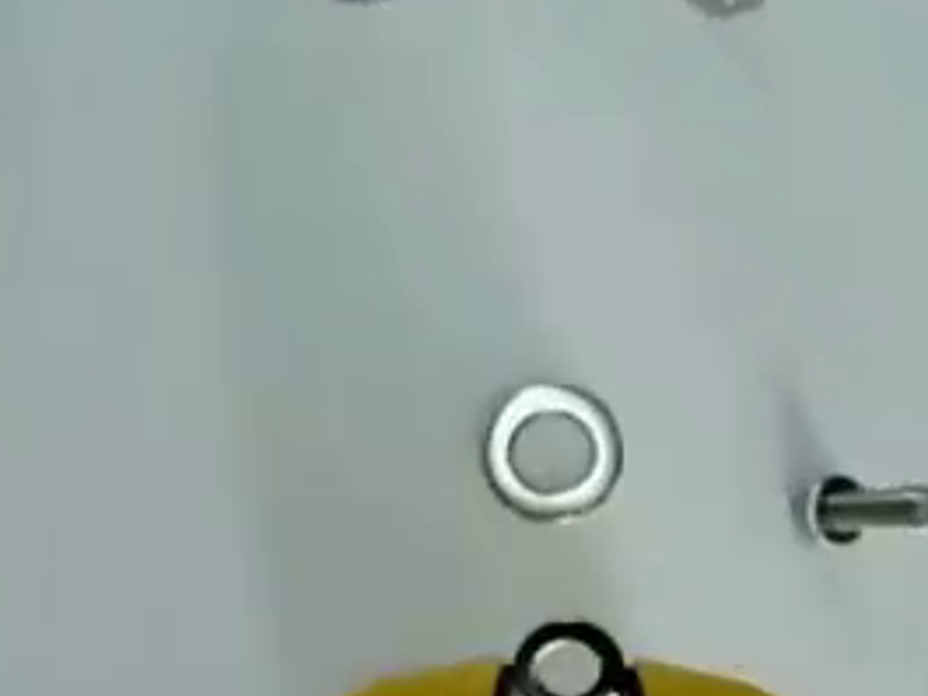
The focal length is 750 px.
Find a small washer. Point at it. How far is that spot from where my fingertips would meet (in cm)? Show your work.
Where the fingertips would meet: at (559, 683), depth ≈ 12.5 cm
Small washer: at (537, 400), depth ≈ 19.3 cm
Ahead = object depth - fingertip depth = 19.3 - 12.5 = 6.8 cm
Right of the fingertips ≈ -0.4 cm
Down from the fingertips ≈ -4.7 cm
Total distance = √(ahead² + right² + down²) = √(6.8² + (-0.4)² + (-4.7)²) = 8.3 cm
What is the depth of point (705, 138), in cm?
21.2
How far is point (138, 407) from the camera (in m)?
0.19
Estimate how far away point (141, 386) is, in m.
0.19
